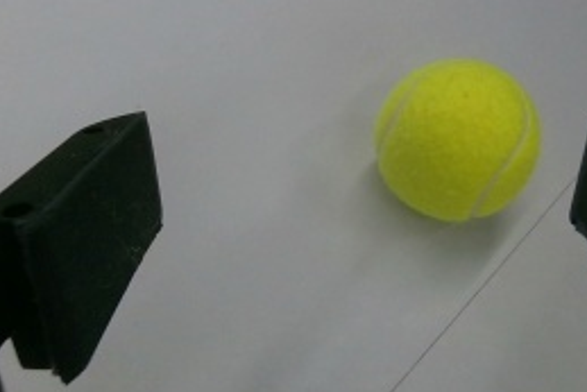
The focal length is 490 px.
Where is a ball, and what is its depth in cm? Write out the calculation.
Position in the image: (458, 139)
Opposite edges: (375, 140), (540, 140)
Span in the image = 540 − 375 = 165 px
Real span ≈ 6.3 cm
Depth = focal length × real span ÷ span in the image = 490 × 6.3 ÷ 165 = 18.7 cm
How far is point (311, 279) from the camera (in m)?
0.199
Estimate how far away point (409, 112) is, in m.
0.185
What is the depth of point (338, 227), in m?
0.214
